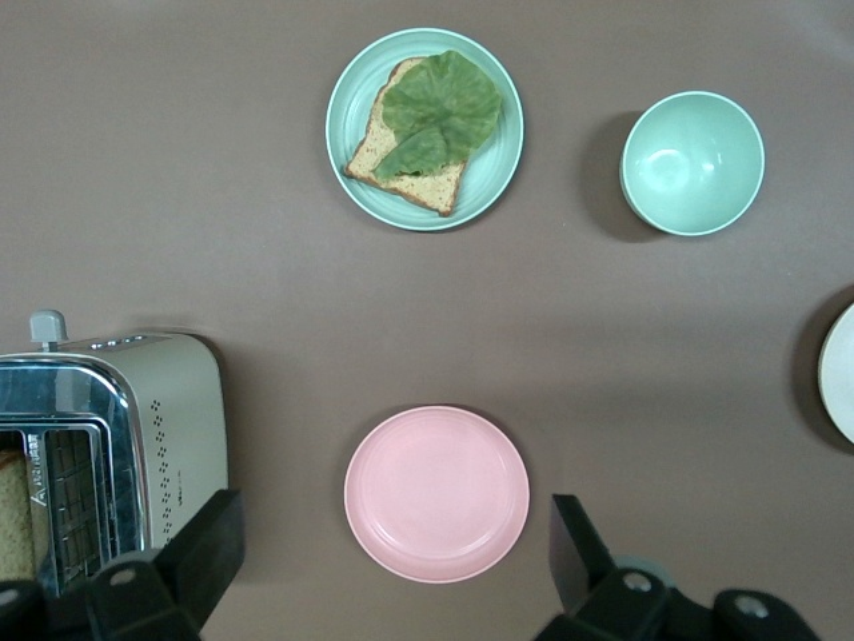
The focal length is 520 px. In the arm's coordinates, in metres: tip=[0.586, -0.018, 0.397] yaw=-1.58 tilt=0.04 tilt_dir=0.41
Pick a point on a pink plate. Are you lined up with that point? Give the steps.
Pink plate: at (437, 480)
Where the gripper would land: (428, 364)
Offset right in the image ≈ 0.007 m
Offset up in the image ≈ -0.129 m
Image right, in the arm's axes = (cos(yaw), sin(yaw)) = (cos(-1.58), sin(-1.58)) = (-0.009, -1.000)
Image up, in the arm's axes = (-sin(yaw), cos(yaw)) = (1.000, -0.009)
Move = offset right × image right + offset up × image up = 0.007 × (-0.009, -1.000) + (-0.129) × (1.000, -0.009) = (-0.129, -0.006) m
New position = tip + move = (0.586, -0.018) + (-0.129, -0.006) = (0.457, -0.024) m
Distance to move = √((-0.129)² + (-0.006)²) = 0.129 m
Lined up (within 0.02 m)? 0.129 ≥ 0.02, so no
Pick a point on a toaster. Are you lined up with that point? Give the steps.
Toaster: at (114, 419)
Where the gripper would land: (428, 364)
Offset right in the image ≈ -0.235 m
Offset up in the image ≈ -0.017 m
Image right, in the arm's axes = (cos(yaw), sin(yaw)) = (cos(-1.58), sin(-1.58)) = (-0.009, -1.000)
Image up, in the arm's axes = (-sin(yaw), cos(yaw)) = (1.000, -0.009)
Move = offset right × image right + offset up × image up = -0.235 × (-0.009, -1.000) + (-0.017) × (1.000, -0.009) = (-0.015, 0.235) m
New position = tip + move = (0.586, -0.018) + (-0.015, 0.235) = (0.571, 0.217) m
Distance to move = √((-0.015)² + 0.235²) = 0.235 m
Lined up (within 0.02 m)? 0.235 ≥ 0.02, so no
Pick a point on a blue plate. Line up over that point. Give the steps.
Blue plate: at (494, 163)
Where the gripper would land: (428, 364)
Offset right in the image ≈ 0.072 m
Offset up in the image ≈ 0.209 m
Image right, in the arm's axes = (cos(yaw), sin(yaw)) = (cos(-1.58), sin(-1.58)) = (-0.009, -1.000)
Image up, in the arm's axes = (-sin(yaw), cos(yaw)) = (1.000, -0.009)
Move = offset right × image right + offset up × image up = 0.072 × (-0.009, -1.000) + 0.209 × (1.000, -0.009) = (0.208, -0.074) m
New position = tip + move = (0.586, -0.018) + (0.208, -0.074) = (0.794, -0.092) m
Distance to move = √(0.208² + (-0.074)²) = 0.221 m
Lined up before the move (within 0.02 m)? 0.221 ≥ 0.02, so no
